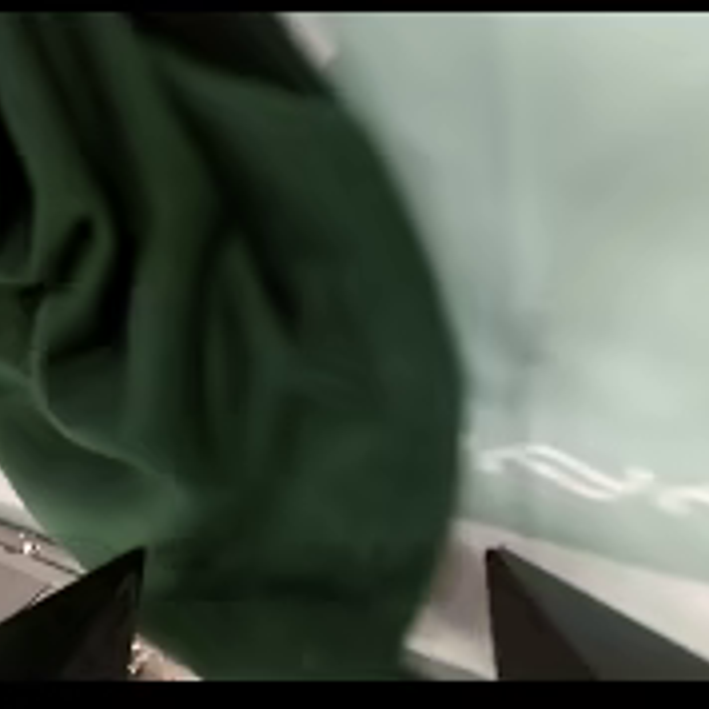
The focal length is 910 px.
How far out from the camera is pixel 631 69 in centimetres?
15.0

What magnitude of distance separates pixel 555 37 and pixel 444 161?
0.031 metres

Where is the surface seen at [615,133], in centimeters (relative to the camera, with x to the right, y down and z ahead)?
(4.3, -3.7, 15.7)

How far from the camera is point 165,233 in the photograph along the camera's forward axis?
20.7 cm

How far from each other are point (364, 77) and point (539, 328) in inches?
2.32

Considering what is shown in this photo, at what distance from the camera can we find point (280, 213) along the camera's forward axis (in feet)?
0.657

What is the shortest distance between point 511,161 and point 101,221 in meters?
0.097

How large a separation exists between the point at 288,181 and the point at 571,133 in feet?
0.202

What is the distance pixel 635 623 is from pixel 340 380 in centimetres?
8.8

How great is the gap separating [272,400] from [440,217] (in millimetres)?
67

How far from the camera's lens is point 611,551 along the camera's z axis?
0.201 m

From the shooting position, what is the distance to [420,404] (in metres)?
0.209

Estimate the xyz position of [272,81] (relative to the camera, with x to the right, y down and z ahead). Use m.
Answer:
(-0.017, -0.055, 0.186)

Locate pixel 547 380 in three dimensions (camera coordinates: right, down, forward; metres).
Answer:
(0.039, 0.005, 0.187)

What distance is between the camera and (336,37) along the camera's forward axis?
0.175 metres

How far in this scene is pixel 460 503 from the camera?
219mm

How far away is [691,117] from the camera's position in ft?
0.490

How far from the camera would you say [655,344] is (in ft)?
0.561
